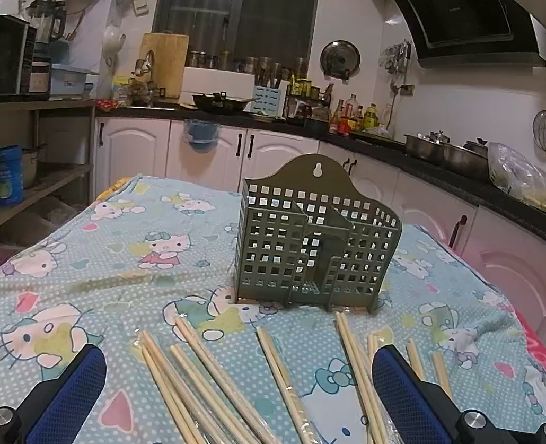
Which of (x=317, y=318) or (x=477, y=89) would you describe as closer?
(x=317, y=318)

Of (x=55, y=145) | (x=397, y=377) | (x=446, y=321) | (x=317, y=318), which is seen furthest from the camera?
(x=55, y=145)

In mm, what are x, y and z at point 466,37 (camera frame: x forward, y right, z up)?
(1165, 934, 895)

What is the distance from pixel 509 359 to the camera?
12.30 inches

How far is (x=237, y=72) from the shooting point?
213.7 cm

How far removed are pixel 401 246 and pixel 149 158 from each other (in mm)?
1427

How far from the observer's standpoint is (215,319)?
0.304 m

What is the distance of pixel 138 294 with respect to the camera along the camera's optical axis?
0.311 metres

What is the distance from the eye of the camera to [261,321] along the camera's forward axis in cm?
31.7

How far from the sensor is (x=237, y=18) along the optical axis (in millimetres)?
2084

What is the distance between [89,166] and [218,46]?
128.2 centimetres

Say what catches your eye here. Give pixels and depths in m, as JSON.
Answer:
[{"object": "cartoon-cat cloth", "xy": [36, 289], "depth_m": 0.274}, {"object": "green slotted holder", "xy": [311, 249], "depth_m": 0.353}]

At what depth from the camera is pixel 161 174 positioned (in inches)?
66.85

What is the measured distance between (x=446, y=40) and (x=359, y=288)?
5.279 ft

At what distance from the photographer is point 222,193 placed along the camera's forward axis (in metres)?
0.749

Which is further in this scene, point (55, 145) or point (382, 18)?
point (382, 18)

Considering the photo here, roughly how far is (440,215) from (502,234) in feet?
0.778

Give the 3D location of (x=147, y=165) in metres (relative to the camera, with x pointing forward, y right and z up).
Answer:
(1.664, -0.668, 0.320)
